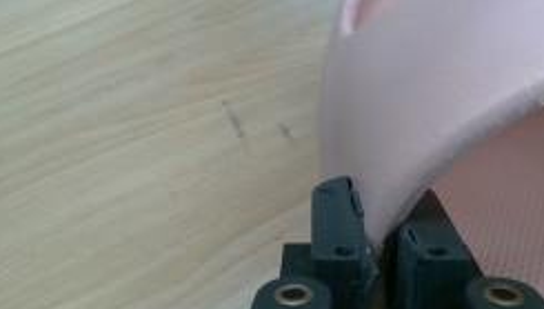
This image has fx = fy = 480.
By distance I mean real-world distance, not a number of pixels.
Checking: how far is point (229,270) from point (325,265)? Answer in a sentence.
It comes to 14.2 cm.
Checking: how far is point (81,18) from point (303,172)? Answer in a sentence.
It comes to 20.8 cm.
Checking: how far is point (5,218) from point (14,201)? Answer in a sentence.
It comes to 1.1 cm.
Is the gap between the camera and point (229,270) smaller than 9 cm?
No
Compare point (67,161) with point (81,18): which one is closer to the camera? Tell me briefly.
Point (67,161), by the look of it.
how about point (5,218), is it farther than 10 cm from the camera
Yes
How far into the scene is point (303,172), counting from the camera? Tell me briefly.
23.4 cm from the camera.
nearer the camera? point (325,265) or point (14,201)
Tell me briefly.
Point (325,265), it seems.
